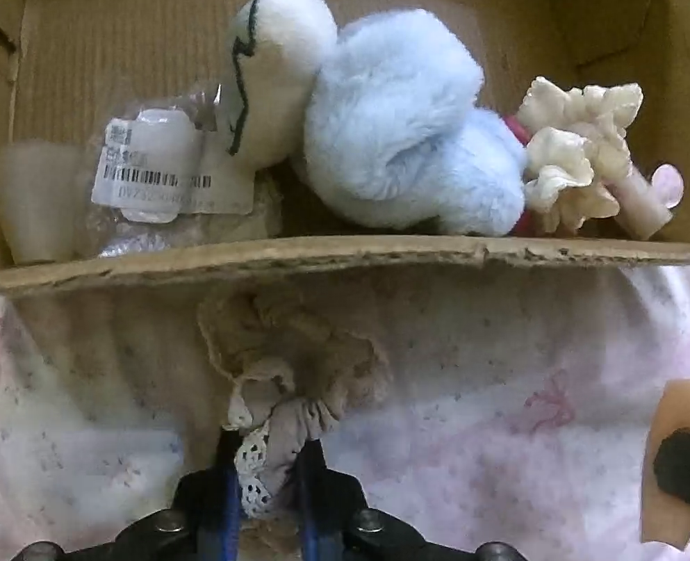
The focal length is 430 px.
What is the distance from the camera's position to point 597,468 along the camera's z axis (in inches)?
5.52

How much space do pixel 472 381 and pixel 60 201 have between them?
149 mm

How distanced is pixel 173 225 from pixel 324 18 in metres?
0.081

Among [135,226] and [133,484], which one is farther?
[135,226]

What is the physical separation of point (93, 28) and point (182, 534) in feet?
0.574

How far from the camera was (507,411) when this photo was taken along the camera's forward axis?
13.7 centimetres

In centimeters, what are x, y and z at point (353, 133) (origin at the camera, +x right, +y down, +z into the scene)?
(0.3, -3.3, 9.3)

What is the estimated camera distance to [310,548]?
7.1cm

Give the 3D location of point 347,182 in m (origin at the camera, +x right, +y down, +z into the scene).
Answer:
(0.001, -0.023, 0.099)

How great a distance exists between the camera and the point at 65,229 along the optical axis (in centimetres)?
11.6

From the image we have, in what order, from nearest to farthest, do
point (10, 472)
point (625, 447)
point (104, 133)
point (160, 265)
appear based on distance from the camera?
point (160, 265)
point (10, 472)
point (104, 133)
point (625, 447)

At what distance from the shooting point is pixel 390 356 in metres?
0.131

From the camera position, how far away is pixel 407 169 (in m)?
0.096

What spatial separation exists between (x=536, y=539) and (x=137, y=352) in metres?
0.153

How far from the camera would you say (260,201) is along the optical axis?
140 mm

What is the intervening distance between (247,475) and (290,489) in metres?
0.012

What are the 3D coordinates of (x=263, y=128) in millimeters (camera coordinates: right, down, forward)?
(-20, -41, 109)

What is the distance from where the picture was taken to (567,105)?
120 millimetres

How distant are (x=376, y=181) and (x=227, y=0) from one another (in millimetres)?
113

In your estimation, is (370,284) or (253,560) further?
(370,284)

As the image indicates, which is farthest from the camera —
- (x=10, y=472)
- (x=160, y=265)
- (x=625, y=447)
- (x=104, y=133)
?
(x=625, y=447)

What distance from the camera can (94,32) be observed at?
0.126 metres
